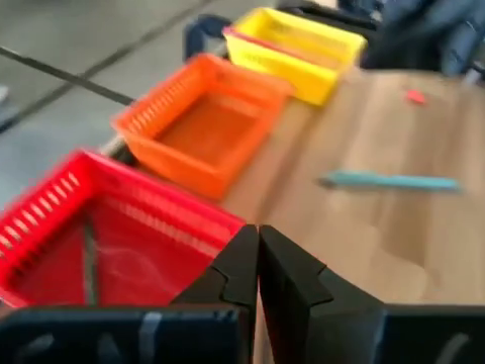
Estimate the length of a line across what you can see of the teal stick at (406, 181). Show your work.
Real size ~ 14.5 cm
Endpoints: (320, 177), (459, 184)
Apparent size = sqrt((459 - 320)**2 + (184 - 177)**2) = 139 px
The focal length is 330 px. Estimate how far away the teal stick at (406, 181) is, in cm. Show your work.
Depth = focal length * real size / apparent size = 330 * 14.5 / 139 = 34.4 cm
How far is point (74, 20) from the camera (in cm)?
237.1
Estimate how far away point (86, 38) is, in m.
2.21
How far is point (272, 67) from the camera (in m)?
0.40
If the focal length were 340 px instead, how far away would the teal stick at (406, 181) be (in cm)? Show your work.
Depth = focal length * real size / apparent size = 340 * 14.5 / 139 = 35.5 cm
